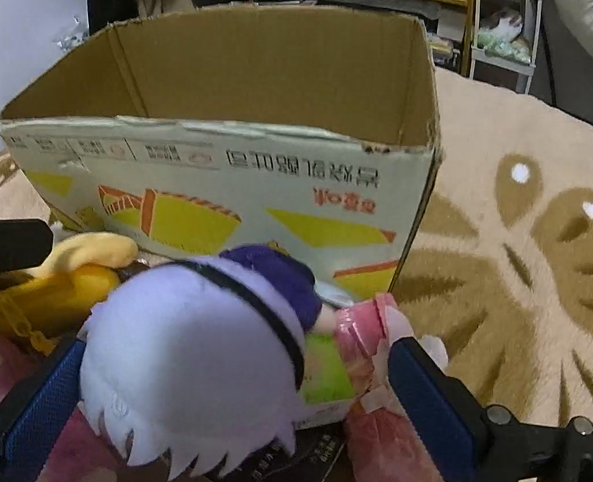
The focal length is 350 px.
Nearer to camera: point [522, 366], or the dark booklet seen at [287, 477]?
the dark booklet seen at [287, 477]
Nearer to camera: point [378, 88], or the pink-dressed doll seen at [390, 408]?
the pink-dressed doll seen at [390, 408]
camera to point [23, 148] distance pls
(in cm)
15.3 cm
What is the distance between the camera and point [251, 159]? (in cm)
12.7 cm
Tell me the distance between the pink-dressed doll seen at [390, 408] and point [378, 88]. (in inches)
8.0 in
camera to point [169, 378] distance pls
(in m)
0.086 m
